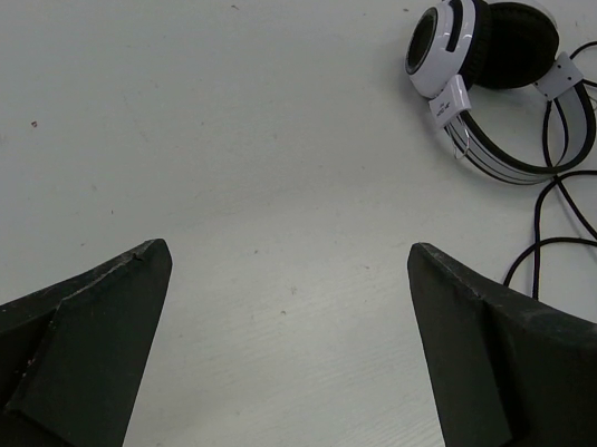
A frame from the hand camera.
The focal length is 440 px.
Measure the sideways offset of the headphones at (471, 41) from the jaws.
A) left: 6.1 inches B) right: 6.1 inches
B)
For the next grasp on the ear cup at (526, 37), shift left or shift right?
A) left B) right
B)
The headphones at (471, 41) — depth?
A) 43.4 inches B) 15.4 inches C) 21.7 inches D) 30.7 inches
B)
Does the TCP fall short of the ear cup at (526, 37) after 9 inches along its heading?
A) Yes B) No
A)
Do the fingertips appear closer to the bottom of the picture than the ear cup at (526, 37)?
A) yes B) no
A)
